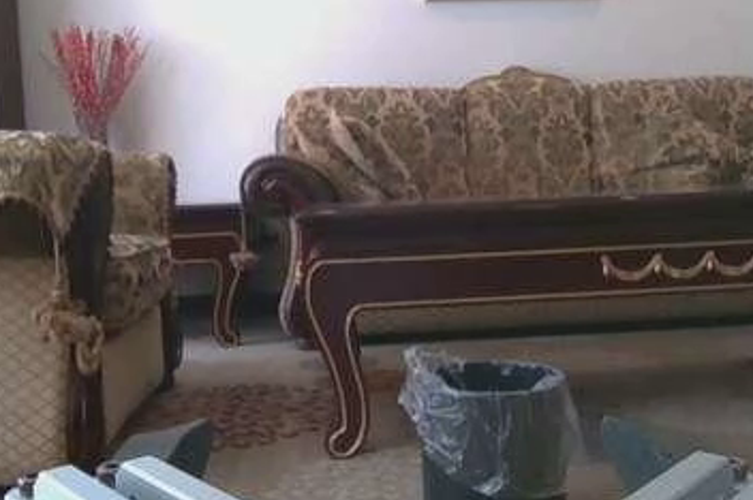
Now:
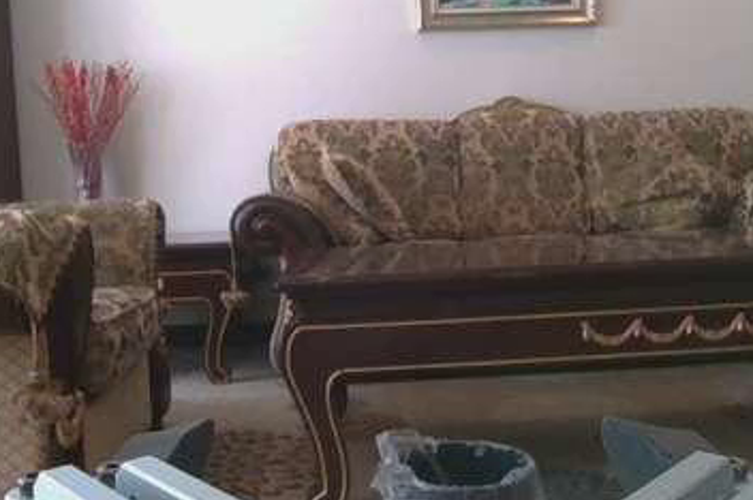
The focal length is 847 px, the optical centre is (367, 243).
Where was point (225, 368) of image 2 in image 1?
[234, 331]
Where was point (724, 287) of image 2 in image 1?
[744, 223]
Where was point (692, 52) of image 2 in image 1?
[698, 22]
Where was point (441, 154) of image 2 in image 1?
[449, 122]
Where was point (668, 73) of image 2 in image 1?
[675, 43]
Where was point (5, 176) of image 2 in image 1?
hidden
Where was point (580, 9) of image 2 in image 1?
out of view
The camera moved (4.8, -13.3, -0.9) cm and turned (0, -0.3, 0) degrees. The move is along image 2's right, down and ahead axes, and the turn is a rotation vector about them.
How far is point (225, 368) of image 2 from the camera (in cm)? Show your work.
Same point in image 1: (234, 331)
Lens distortion: small
Corrected for the turn = (234, 331) rotated by (0, 0.3, 0) degrees = (239, 331)
Parallax in y = 331 - 368 = -37 px
Pixels from centre = 331 - 243 = 88 px
Depth = (focal length * move down - pixels from centre * move ahead) / parallax = (847 * (-13.3) - 88 * (-0.9)) / (-37) = (-11265.1 - (-79.2)) / (-37) = -11185.9 / (-37) = 302.3 cm
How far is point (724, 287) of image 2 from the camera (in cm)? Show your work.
Same point in image 1: (744, 223)
Lens distortion: small
Corrected for the turn = (744, 223) rotated by (0, 0.3, 0) degrees = (749, 223)
Parallax in y = 223 - 287 = -64 px
Pixels from centre = 223 - 243 = -20 px
Depth = (focal length * move down - pixels from centre * move ahead) / parallax = (847 * (-13.3) - (-20) * (-0.9)) / (-64) = (-11265.1 - 18) / (-64) = -11283.1 / (-64) = 176.3 cm
